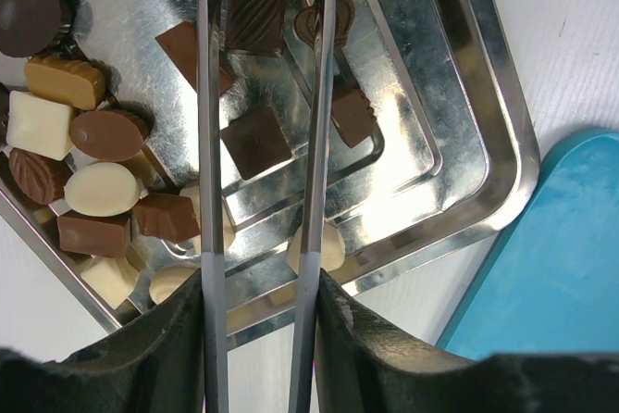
**Question:** Does the chocolate located at 253,138 measure less than 6.3 centimeters from side to side? (yes/no)
**Answer:** yes

**Question:** what depth is the metal tray located at 432,184 at
**Answer:** 21.2 centimeters

**Question:** What's the range from the camera to the chocolate located at 253,138?
**Answer:** 18.7 centimeters

